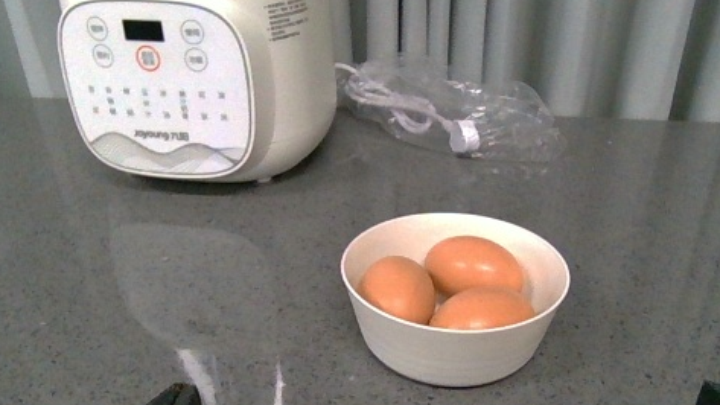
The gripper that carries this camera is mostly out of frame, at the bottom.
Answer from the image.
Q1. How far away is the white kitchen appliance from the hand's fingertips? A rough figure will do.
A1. 399mm

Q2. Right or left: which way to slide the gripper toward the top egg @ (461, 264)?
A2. right

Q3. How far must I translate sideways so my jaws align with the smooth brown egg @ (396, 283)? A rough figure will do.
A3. 3mm left

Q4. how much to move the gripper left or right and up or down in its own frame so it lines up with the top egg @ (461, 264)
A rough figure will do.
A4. 33mm right, then 100mm down

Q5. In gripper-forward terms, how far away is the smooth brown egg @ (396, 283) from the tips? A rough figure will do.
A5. 190mm

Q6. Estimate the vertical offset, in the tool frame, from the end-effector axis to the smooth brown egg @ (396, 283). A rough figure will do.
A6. 95mm down

